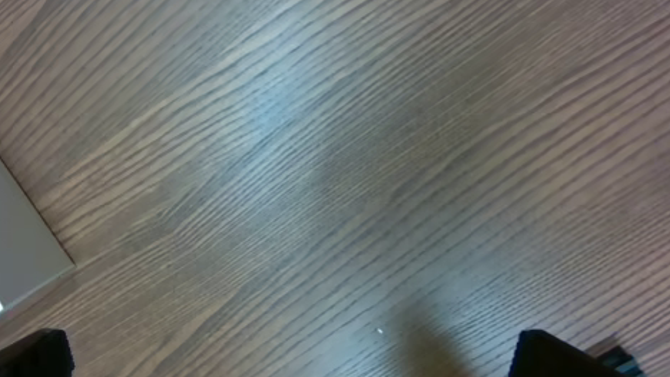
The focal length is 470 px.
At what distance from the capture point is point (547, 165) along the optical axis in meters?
0.367

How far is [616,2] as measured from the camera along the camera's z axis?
0.348 metres

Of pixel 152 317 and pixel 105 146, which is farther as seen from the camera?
pixel 152 317

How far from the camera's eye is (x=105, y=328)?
0.390 m

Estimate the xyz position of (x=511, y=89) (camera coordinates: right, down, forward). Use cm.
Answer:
(12.9, -7.3, 35.8)

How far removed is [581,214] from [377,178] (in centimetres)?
15.6

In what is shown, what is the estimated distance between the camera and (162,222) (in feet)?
1.229

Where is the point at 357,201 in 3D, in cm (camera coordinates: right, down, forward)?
(1.7, 1.0, 37.1)

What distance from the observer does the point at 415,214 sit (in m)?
0.373

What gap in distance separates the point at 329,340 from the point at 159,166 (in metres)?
0.201

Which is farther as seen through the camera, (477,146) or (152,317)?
(152,317)

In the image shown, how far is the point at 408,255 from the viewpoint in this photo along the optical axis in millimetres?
379

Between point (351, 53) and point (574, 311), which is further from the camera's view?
point (574, 311)

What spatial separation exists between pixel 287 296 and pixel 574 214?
0.232 metres

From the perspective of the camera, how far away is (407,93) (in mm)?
358

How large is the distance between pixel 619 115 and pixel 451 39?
13.4cm

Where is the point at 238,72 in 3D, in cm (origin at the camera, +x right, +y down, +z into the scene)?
(-7.5, -9.0, 35.4)

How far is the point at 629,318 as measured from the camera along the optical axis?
1.268 feet

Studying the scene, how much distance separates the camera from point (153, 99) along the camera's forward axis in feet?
1.174

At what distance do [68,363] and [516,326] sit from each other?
0.365 meters

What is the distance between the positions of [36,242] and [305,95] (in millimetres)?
246
